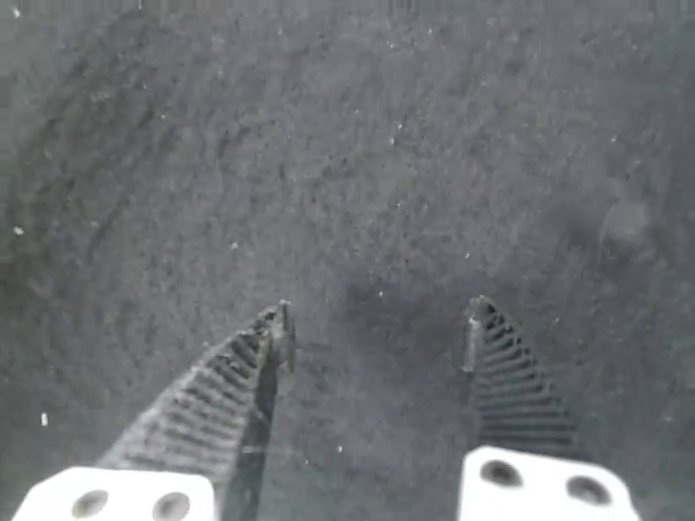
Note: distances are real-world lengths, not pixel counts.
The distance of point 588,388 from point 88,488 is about one hundred twenty-six millimetres.
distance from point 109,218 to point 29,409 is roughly sixty-four millimetres
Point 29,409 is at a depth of one hundred forty-eight millimetres.
